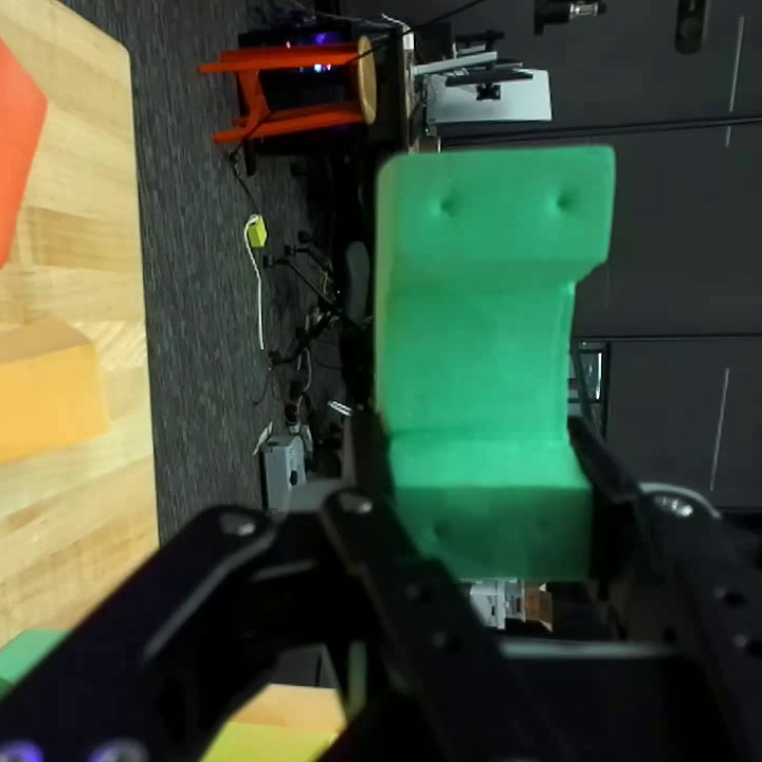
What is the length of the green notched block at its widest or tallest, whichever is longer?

Looks like 0.079 m.

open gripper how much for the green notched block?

Approximately 0.038 m.

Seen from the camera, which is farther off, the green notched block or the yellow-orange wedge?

That would be the yellow-orange wedge.

